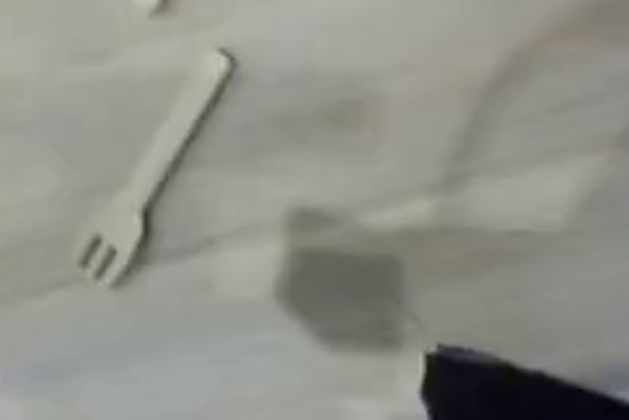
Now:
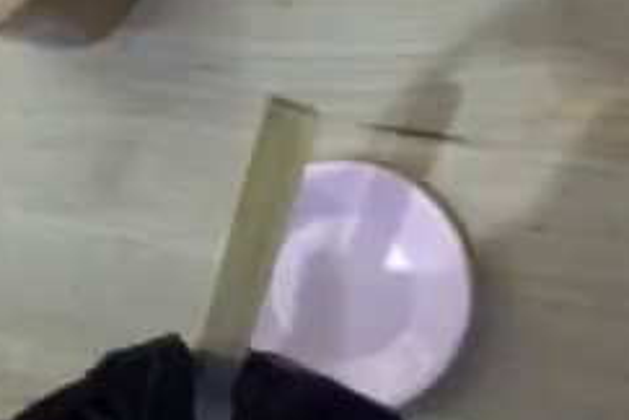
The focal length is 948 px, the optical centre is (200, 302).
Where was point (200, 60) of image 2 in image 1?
out of view
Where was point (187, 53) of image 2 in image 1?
out of view
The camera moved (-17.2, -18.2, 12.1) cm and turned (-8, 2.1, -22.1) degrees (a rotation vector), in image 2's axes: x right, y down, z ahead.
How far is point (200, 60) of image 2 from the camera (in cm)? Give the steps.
In image 1: out of view, so can't triangulate
Estimated depth ≈ 30.5 cm
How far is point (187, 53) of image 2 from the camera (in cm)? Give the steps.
In image 1: out of view, so can't triangulate
Estimated depth ≈ 30.7 cm
